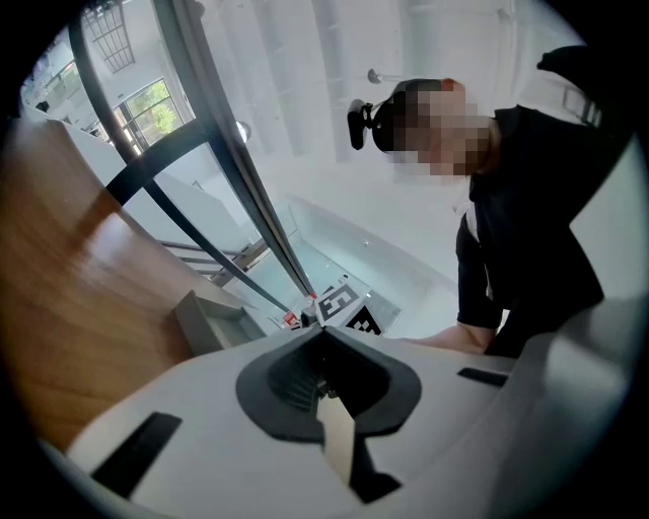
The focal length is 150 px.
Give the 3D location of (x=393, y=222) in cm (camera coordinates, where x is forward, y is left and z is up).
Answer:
(219.2, -106.2, 54.8)

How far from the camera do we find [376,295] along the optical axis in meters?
3.840

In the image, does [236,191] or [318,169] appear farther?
[318,169]

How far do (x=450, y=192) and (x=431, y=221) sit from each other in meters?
0.769

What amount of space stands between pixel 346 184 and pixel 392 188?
889 mm

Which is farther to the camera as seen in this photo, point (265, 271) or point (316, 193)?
point (265, 271)

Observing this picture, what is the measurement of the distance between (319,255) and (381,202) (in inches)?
99.14

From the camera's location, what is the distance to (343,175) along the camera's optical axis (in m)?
2.961

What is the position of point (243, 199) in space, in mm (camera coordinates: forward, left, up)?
(383, 224, 165)

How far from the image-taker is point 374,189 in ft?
8.615

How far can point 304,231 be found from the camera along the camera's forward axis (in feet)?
15.816

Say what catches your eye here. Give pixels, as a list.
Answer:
- box (207,318)

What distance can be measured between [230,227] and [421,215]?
2.904m

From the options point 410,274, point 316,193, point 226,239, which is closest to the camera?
point 226,239

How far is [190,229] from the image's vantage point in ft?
1.037

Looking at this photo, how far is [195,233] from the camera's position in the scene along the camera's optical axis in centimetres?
33.0

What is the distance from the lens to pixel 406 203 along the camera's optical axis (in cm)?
234.3

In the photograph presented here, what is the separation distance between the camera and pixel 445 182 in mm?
2089
